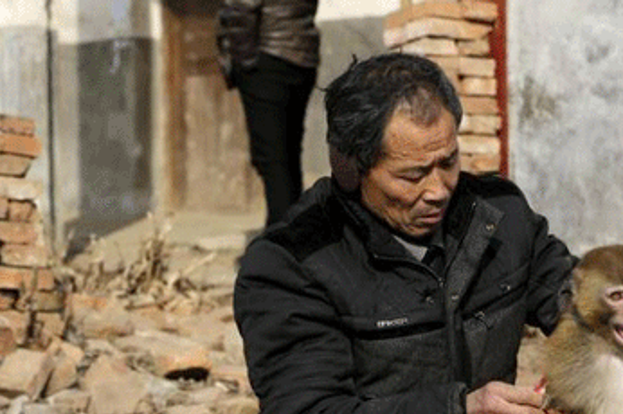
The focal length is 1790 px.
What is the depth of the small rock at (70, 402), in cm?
754.3
